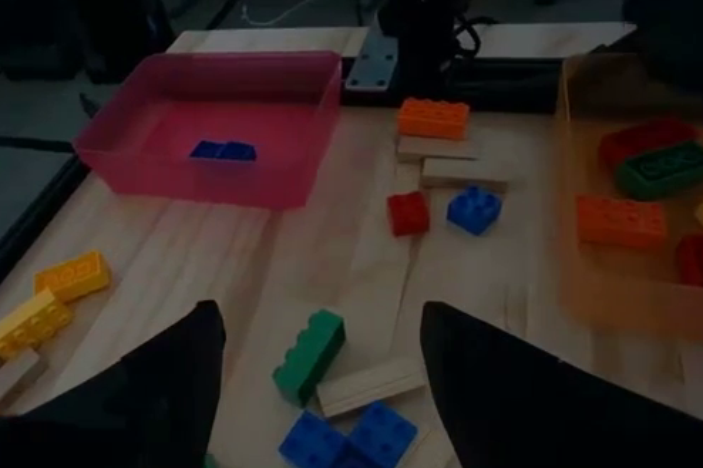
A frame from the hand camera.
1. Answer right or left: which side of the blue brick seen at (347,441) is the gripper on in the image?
left
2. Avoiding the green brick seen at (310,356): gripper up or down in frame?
up
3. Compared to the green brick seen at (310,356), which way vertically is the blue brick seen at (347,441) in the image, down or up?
down
